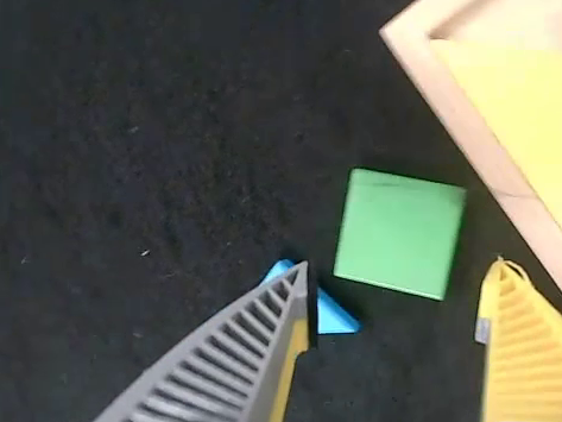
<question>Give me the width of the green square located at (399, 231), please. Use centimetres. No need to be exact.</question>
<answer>about 4 centimetres</answer>
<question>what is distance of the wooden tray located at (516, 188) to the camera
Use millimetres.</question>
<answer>about 160 millimetres</answer>
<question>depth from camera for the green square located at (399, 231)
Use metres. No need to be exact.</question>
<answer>about 0.17 metres</answer>
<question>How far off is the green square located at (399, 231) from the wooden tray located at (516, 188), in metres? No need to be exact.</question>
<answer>about 0.04 metres</answer>
